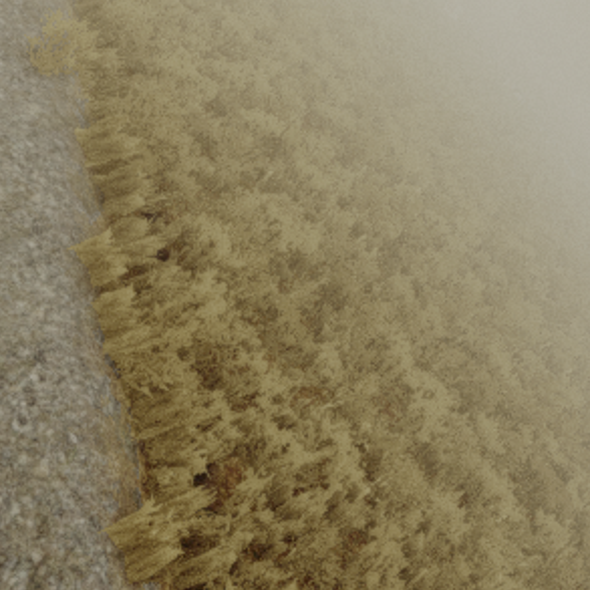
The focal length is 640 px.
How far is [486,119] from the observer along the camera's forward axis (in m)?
20.3

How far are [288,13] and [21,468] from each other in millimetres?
10157

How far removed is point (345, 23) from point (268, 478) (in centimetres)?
1241

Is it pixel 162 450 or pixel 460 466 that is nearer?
pixel 162 450

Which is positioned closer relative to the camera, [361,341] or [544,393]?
[361,341]

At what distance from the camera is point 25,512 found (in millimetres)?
3796

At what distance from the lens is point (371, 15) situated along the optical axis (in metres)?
17.4

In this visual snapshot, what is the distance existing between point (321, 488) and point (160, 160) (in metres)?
3.35

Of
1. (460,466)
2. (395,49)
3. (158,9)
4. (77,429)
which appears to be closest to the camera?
(77,429)

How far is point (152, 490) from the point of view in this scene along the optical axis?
189 inches

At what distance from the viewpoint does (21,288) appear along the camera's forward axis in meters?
4.48

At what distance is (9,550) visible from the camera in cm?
365

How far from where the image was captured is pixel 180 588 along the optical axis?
4671mm

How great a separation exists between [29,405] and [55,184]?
1855 mm

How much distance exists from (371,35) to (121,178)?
11.5 m

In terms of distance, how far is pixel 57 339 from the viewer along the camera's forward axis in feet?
14.7

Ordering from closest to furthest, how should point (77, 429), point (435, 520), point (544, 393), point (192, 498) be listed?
point (77, 429)
point (192, 498)
point (435, 520)
point (544, 393)

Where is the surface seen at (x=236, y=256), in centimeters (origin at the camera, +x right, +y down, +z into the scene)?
(-51, -40, 619)

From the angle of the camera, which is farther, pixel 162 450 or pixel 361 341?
pixel 361 341

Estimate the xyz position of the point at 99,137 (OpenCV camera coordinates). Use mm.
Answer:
(-1672, -1415, 5765)

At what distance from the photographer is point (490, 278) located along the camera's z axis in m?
12.0
